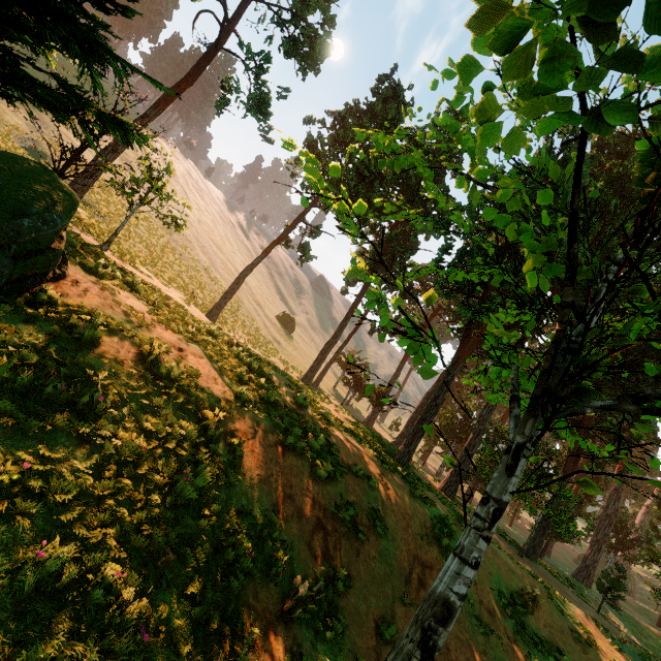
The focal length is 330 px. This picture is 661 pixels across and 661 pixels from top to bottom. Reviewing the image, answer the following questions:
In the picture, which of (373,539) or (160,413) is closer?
(160,413)

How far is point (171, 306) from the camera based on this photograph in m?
13.4

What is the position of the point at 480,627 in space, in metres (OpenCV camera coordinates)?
(4.78, 9.45, 10.52)

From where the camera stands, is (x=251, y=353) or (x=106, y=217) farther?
(x=106, y=217)

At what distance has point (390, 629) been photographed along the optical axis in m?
8.05

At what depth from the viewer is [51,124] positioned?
31.5m

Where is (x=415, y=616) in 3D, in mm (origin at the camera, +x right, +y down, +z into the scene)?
(1009, 3380, 3912)

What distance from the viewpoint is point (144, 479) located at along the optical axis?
17.7 feet

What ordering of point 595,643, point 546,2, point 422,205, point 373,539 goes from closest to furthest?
1. point 546,2
2. point 373,539
3. point 595,643
4. point 422,205

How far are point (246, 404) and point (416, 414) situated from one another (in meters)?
26.3

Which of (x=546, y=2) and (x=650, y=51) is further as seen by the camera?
(x=650, y=51)

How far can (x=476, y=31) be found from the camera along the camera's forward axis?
2.17 m

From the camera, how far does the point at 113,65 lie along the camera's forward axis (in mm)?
3938

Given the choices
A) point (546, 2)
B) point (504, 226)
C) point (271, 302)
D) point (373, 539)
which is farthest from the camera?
point (271, 302)

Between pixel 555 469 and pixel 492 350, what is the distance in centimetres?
2431

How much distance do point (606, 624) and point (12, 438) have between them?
29.6m

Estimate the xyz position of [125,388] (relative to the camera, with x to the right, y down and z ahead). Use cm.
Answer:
(-404, 115, 652)

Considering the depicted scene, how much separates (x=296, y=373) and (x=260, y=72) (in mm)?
26833

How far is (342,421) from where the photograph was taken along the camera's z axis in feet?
51.5

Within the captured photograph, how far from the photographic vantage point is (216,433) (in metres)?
7.37

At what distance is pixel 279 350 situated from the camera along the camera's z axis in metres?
41.6

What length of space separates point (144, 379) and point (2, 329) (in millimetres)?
2461

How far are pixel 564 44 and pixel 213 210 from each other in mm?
85001
